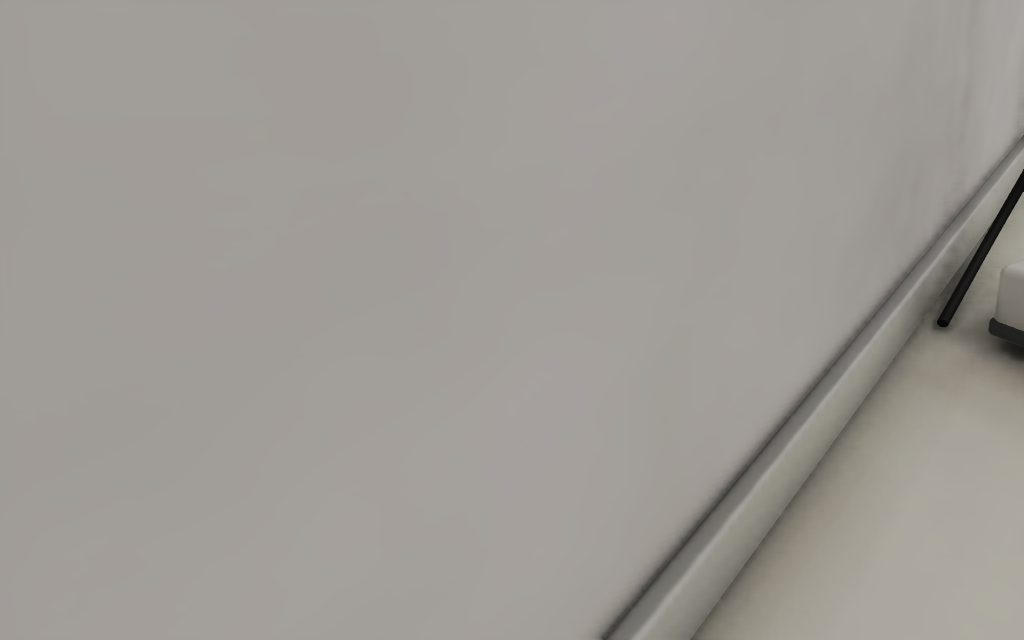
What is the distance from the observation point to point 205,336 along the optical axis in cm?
12.2

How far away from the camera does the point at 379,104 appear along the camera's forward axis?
0.458 ft

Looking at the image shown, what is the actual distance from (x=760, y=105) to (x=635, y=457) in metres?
0.146

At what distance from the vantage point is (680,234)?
23.4cm

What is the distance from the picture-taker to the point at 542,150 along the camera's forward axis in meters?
0.177

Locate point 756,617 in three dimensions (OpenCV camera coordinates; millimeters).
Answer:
(103, 125, 278)

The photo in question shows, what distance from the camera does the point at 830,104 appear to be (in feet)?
1.012

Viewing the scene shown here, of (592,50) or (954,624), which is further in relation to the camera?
(954,624)

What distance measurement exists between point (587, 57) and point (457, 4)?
48mm

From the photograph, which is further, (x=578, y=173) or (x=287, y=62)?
(x=578, y=173)

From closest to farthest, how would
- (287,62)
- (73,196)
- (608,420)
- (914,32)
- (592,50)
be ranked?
(73,196) → (287,62) → (592,50) → (608,420) → (914,32)

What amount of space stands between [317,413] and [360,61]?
0.243 ft

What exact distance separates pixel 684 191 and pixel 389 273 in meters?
0.125

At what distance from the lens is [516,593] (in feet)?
0.665

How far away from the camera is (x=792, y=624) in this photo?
0.891 feet

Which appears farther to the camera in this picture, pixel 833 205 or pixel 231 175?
pixel 833 205

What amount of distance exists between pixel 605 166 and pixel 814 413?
0.209m

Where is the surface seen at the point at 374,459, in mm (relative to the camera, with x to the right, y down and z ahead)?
(-32, 33, 155)

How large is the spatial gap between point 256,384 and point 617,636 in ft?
0.579

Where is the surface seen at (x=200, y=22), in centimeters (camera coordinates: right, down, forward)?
(-5.3, -5.1, 11.3)

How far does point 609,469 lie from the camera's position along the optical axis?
228 millimetres

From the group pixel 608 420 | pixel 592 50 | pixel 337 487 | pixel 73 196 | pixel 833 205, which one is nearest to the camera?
pixel 73 196

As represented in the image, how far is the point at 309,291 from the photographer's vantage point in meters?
0.136
